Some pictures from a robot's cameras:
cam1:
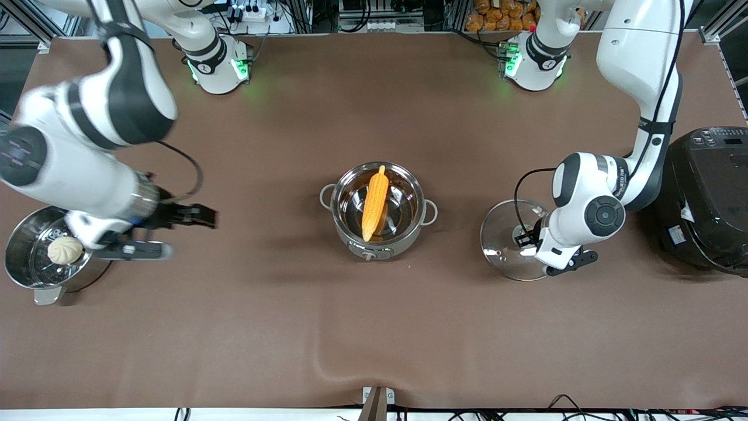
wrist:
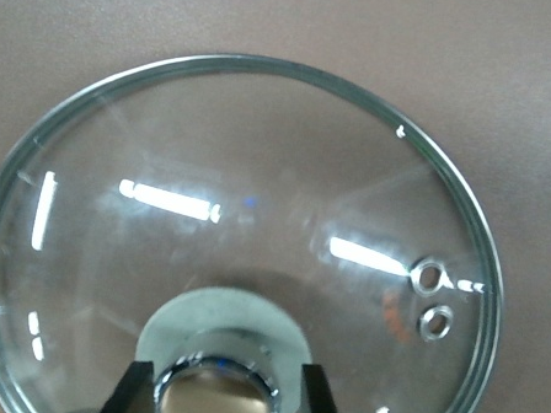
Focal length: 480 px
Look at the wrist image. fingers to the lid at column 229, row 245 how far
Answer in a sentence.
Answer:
The distance separating the lid at column 229, row 245 from the fingertips is 7.3cm.
